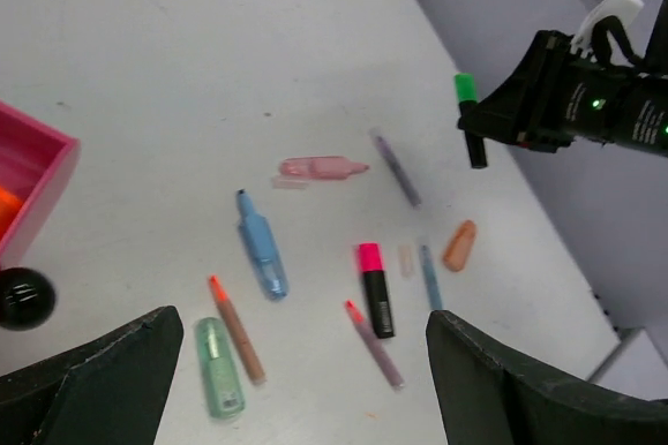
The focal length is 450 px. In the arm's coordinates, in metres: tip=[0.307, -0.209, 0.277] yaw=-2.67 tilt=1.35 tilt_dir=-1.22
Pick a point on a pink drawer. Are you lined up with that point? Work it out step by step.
Pink drawer: at (9, 149)
Going straight down, the gripper lands at: (160, 412)
Gap right in the image ≈ -0.121 m
Gap up in the image ≈ 0.111 m
Image right, in the arm's axes = (cos(yaw), sin(yaw)) = (cos(-2.67), sin(-2.67)) = (-0.891, -0.454)
Image up, in the arm's axes = (-sin(yaw), cos(yaw)) = (0.454, -0.891)
Move = gap right * image right + gap up * image up = -0.121 * (-0.891, -0.454) + 0.111 * (0.454, -0.891) = (0.158, -0.044) m
Target = tip + move = (0.307, -0.209) + (0.158, -0.044) = (0.465, -0.253) m
Length of the move = sqrt(0.158^2 + (-0.044)^2) = 0.164 m
Lined up (within 0.02 m)? 0.164 >= 0.02, so no
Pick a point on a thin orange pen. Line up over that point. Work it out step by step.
Thin orange pen: at (225, 307)
Going straight down, the gripper lands at: (160, 412)
Gap right in the image ≈ 0.041 m
Gap up in the image ≈ 0.094 m
Image right, in the arm's axes = (cos(yaw), sin(yaw)) = (cos(-2.67), sin(-2.67)) = (-0.891, -0.454)
Image up, in the arm's axes = (-sin(yaw), cos(yaw)) = (0.454, -0.891)
Move = gap right * image right + gap up * image up = 0.041 * (-0.891, -0.454) + 0.094 * (0.454, -0.891) = (0.006, -0.102) m
Target = tip + move = (0.307, -0.209) + (0.006, -0.102) = (0.313, -0.311) m
Length of the move = sqrt(0.006^2 + (-0.102)^2) = 0.102 m
Lined up already (within 0.02 m)? 0.102 >= 0.02, so no
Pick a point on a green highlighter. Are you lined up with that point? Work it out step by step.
Green highlighter: at (225, 397)
Going straight down, the gripper lands at: (160, 412)
Gap right in the image ≈ 0.048 m
Gap up in the image ≈ 0.014 m
Image right, in the arm's axes = (cos(yaw), sin(yaw)) = (cos(-2.67), sin(-2.67)) = (-0.891, -0.454)
Image up, in the arm's axes = (-sin(yaw), cos(yaw)) = (0.454, -0.891)
Move = gap right * image right + gap up * image up = 0.048 * (-0.891, -0.454) + 0.014 * (0.454, -0.891) = (-0.036, -0.034) m
Target = tip + move = (0.307, -0.209) + (-0.036, -0.034) = (0.271, -0.243) m
Length of the move = sqrt((-0.036)^2 + (-0.034)^2) = 0.050 m
Lined up (within 0.02 m)? 0.050 >= 0.02, so no
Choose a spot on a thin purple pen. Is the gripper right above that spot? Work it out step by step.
Thin purple pen: at (374, 345)
Going straight down, the gripper lands at: (160, 412)
Gap right in the image ≈ 0.203 m
Gap up in the image ≈ 0.081 m
Image right, in the arm's axes = (cos(yaw), sin(yaw)) = (cos(-2.67), sin(-2.67)) = (-0.891, -0.454)
Image up, in the arm's axes = (-sin(yaw), cos(yaw)) = (0.454, -0.891)
Move = gap right * image right + gap up * image up = 0.203 * (-0.891, -0.454) + 0.081 * (0.454, -0.891) = (-0.144, -0.164) m
Target = tip + move = (0.307, -0.209) + (-0.144, -0.164) = (0.163, -0.373) m
Length of the move = sqrt((-0.144)^2 + (-0.164)^2) = 0.218 m
Lined up (within 0.02 m)? 0.218 >= 0.02, so no
